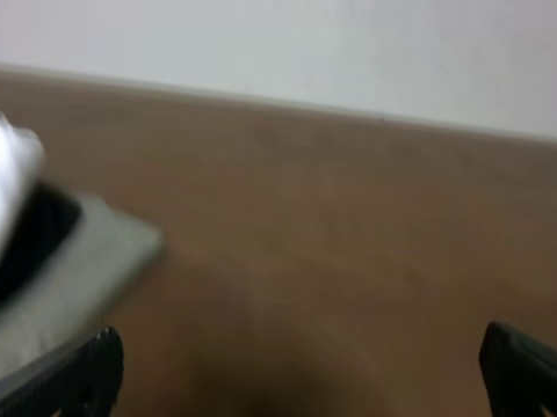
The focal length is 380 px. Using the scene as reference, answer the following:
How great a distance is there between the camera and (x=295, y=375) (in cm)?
24.9

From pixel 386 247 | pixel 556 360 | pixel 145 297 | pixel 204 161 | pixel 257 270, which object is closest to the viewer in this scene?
pixel 556 360

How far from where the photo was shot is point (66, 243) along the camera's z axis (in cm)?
27.6

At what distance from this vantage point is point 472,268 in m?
0.348

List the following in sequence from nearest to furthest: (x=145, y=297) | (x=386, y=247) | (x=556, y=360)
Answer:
(x=556, y=360)
(x=145, y=297)
(x=386, y=247)

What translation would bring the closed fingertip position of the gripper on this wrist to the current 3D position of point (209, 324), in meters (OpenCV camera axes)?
(-0.053, 0.050, 0.179)

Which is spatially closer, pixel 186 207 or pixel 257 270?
pixel 257 270

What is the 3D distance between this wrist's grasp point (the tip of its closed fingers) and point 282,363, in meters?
0.176

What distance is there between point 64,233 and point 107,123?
0.866 feet

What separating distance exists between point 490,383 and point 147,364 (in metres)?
0.216

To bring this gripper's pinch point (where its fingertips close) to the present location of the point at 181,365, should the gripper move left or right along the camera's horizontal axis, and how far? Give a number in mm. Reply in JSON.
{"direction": "left", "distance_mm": 67}

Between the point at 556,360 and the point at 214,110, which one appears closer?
the point at 556,360

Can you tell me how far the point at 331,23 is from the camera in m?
0.528

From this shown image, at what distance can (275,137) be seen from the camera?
20.25 inches

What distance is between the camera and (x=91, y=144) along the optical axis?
453 millimetres

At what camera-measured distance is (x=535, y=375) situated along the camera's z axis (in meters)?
0.072

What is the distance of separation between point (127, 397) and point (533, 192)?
19.75 inches

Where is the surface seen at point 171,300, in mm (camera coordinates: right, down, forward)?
(-81, 70, 288)

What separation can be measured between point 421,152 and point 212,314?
0.384 metres

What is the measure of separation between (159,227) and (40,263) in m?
0.107

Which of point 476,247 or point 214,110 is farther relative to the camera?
point 214,110

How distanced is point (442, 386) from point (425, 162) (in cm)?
32.2

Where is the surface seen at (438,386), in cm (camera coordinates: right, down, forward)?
(10.9, 12.2, 25.2)

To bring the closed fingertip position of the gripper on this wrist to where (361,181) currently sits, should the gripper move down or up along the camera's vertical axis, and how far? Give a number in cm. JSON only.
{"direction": "up", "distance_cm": 6.7}

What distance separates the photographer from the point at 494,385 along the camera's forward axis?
87 millimetres

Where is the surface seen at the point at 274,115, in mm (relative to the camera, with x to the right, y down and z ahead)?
(-6, -141, 572)

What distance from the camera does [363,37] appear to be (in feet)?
1.756
